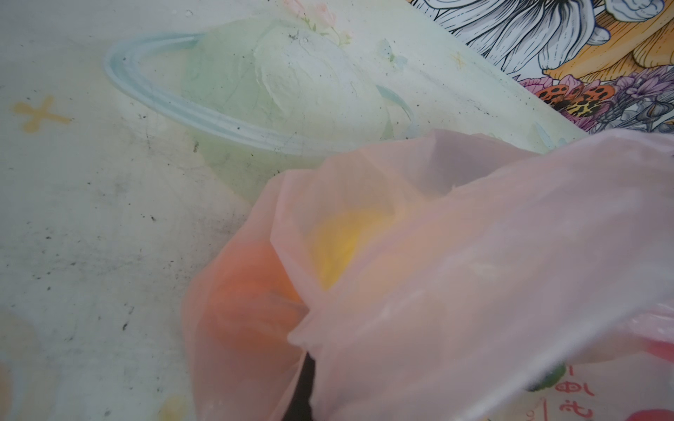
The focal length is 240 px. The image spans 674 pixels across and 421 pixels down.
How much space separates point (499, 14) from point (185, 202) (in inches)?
19.24

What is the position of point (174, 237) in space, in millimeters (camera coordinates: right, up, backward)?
(-93, -19, -143)

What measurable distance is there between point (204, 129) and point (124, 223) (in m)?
0.075

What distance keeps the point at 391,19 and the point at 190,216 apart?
346 mm

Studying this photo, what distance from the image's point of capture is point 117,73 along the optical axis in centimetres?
15.7

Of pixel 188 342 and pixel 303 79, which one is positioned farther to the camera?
pixel 303 79

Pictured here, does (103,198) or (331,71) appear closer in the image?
(103,198)

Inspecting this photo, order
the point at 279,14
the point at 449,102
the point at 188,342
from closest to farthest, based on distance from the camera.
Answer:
the point at 188,342
the point at 279,14
the point at 449,102

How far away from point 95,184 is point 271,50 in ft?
0.553

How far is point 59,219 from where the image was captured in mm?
123

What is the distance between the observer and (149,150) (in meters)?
0.151

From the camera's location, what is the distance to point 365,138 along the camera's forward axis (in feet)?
0.770

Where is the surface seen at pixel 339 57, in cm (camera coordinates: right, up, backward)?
(1.0, 14.8, -25.5)

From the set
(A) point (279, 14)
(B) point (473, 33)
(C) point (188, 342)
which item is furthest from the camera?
(B) point (473, 33)

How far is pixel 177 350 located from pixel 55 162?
11.7cm

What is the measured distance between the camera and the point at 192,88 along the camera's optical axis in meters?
0.175

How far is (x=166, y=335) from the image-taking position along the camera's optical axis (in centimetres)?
12.8

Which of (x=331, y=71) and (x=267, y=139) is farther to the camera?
(x=331, y=71)

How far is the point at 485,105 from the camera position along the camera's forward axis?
364mm

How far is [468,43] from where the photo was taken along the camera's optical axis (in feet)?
1.312

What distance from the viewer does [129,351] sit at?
120 millimetres

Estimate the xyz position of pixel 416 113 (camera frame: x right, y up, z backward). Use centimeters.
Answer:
(10.3, 10.1, -28.2)

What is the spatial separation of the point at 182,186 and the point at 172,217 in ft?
0.066
